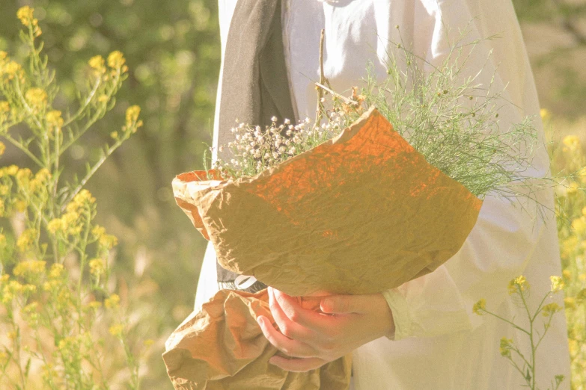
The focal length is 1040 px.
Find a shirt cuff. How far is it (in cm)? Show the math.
Position in the image: (398, 314)
Edge pixels: (393, 288), (403, 338)
Size in the image = √((403 - 393)² + (338 - 288)²) = 51 px
True size ≈ 6.7 cm
Distance = focal length × true size / size in the image = 1040 × 6.7 / 51 = 136.6 cm
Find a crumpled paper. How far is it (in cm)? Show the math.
Position in the image: (334, 216)
Edge pixels: (193, 223), (480, 205)
Size in the image = √((480 - 193)² + (223 - 205)²) = 288 px
True size ≈ 34.3 cm
Distance = focal length × true size / size in the image = 1040 × 34.3 / 288 = 123.9 cm
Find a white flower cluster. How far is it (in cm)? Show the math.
Position in the image: (274, 143)
Edge pixels: (215, 163), (346, 121)
Size in the image = √((346 - 215)² + (163 - 121)²) = 138 px
True size ≈ 16.7 cm
Distance = focal length × true size / size in the image = 1040 × 16.7 / 138 = 125.9 cm
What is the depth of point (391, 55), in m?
1.447
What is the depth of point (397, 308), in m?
1.375
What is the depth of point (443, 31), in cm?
141.4
